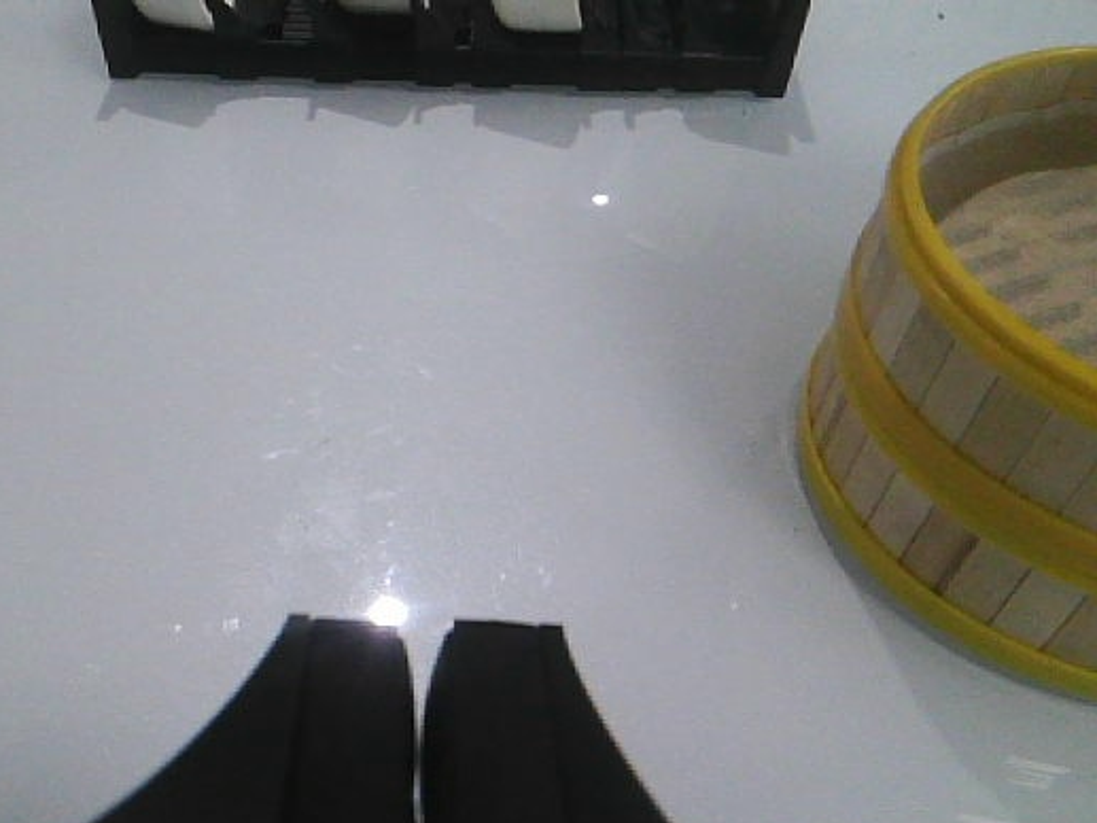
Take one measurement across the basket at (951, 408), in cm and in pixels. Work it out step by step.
Real size ≈ 19.2 cm
Opposite edges: (949, 88), (949, 633)
Size in pixels = 633 − 88 = 545 px
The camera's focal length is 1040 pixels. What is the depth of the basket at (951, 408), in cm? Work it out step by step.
Depth = focal length × real size / size in pixels = 1040 × 19.2 / 545 = 36.6 cm
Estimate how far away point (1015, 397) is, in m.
0.32
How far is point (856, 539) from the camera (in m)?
0.40
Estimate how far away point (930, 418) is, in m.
0.35
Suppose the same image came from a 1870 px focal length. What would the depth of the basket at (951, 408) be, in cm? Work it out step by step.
Depth = focal length × real size / size in pixels = 1870 × 19.2 / 545 = 65.9 cm
